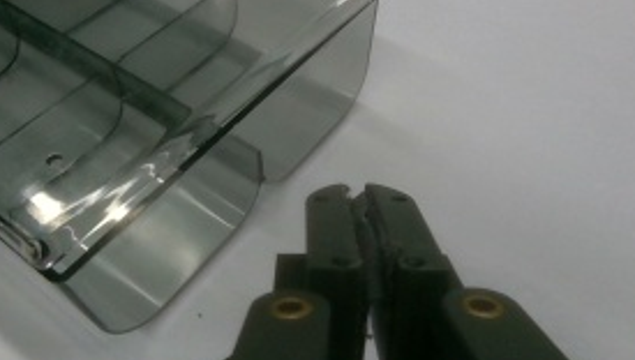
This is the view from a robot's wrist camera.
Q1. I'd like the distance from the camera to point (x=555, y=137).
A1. That's 192 mm.

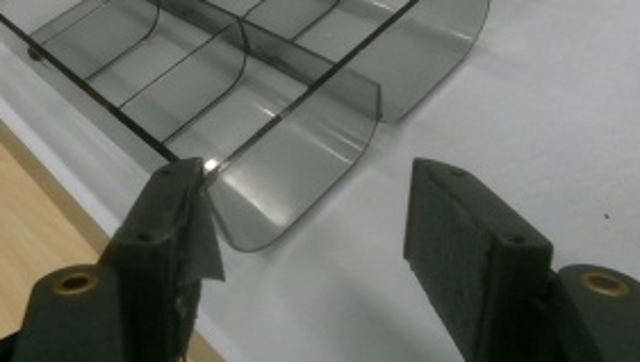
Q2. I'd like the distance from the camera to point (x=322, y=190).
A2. That's 153 mm.

